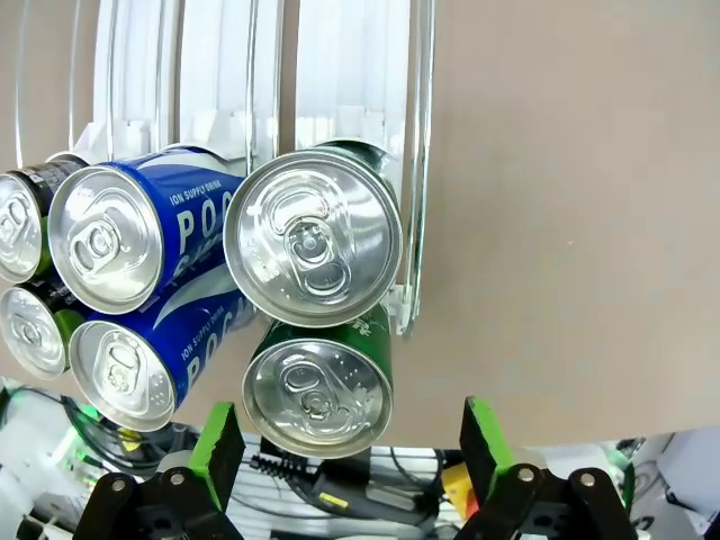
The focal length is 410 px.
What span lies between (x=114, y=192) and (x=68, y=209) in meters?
0.02

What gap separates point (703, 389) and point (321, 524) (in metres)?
0.57

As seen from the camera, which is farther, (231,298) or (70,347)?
(231,298)

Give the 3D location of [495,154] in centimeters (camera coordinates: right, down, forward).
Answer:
(8.3, -7.7, 23.4)

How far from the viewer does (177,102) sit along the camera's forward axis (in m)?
0.23

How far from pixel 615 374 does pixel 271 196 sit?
0.31 meters

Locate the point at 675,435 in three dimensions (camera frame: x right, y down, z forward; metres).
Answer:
(1.464, 0.725, 1.401)

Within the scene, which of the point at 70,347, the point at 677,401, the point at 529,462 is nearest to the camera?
the point at 529,462

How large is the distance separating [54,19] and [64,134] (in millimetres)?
99

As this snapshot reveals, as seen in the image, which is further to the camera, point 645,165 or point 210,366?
point 210,366

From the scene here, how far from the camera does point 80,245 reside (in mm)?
118

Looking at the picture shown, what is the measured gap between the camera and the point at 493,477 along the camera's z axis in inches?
3.76

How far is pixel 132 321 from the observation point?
130 millimetres

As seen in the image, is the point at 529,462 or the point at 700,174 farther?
the point at 700,174

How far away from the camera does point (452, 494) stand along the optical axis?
0.45 metres

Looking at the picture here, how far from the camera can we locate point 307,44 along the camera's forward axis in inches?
8.23

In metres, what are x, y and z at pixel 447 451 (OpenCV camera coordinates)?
(0.113, 0.225, 0.499)

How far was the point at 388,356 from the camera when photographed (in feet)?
0.47

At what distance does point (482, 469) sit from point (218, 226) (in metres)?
0.14

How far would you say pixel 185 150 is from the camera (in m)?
0.16

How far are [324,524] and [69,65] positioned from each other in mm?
672

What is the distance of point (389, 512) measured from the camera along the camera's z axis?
48.4 cm

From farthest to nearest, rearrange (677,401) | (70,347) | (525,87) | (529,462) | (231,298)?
1. (677,401)
2. (525,87)
3. (231,298)
4. (70,347)
5. (529,462)
